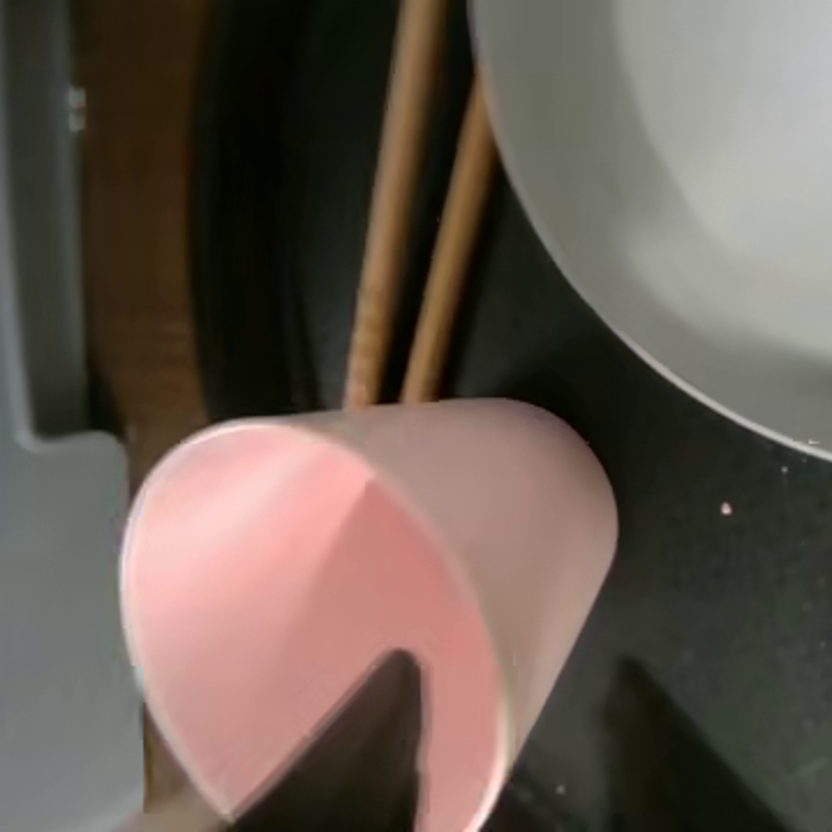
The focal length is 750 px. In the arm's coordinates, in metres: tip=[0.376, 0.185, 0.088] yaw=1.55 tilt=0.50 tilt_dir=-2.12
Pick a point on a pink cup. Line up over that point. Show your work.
Pink cup: at (377, 555)
Going straight down, the gripper lands at: (561, 627)
Gap right in the picture ≈ -0.056 m
Gap up in the picture ≈ -0.009 m, after correcting for the viewing angle (in raw pixels, the point is above the landing spot)
Picture right, in the arm's axes = (cos(yaw), sin(yaw)) = (cos(1.55), sin(1.55)) = (0.021, 1.000)
Picture up, in the arm's axes = (-sin(yaw), cos(yaw)) = (-1.000, 0.021)
Move = gap right * picture right + gap up * picture up = -0.056 * (0.021, 1.000) + (-0.009) * (-1.000, 0.021) = (0.008, -0.056) m
New position = tip + move = (0.376, 0.185) + (0.008, -0.056) = (0.384, 0.129) m
Length of the move = sqrt(0.008^2 + (-0.056)^2) = 0.057 m
Lined up already (within 0.02 m)? 0.057 >= 0.02, so no
